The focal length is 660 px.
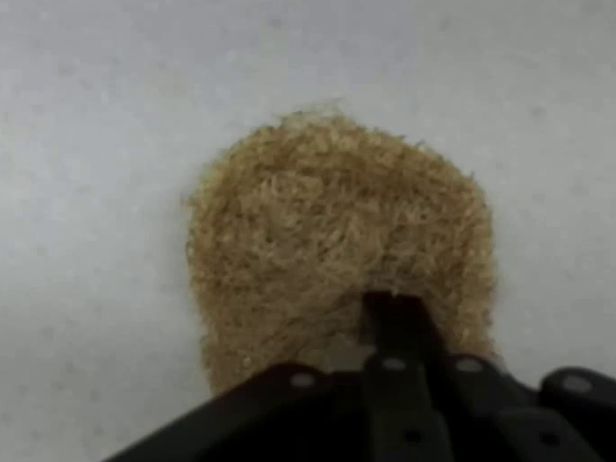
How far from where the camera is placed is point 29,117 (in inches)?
6.82

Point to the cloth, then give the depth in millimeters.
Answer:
(310, 235), 168 millimeters

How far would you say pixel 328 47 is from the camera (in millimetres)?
163

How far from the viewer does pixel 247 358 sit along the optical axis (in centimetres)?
17.6

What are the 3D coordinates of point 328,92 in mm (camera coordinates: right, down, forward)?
(5, -34, 166)

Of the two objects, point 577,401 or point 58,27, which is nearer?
point 577,401

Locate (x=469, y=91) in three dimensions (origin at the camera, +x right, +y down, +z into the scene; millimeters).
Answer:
(39, -33, 163)

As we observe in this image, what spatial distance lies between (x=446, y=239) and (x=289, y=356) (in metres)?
0.052

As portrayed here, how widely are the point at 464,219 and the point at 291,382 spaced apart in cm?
7.2

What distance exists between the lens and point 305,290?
17.1cm

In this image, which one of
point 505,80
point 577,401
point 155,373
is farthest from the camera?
point 155,373

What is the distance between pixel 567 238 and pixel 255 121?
0.277 ft

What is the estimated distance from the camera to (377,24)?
16.1cm

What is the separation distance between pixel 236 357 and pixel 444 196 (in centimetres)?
6.9

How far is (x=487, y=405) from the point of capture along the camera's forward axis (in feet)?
0.372

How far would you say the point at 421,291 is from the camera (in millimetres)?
169

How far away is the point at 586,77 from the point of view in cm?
16.0

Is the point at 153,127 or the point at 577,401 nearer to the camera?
the point at 577,401
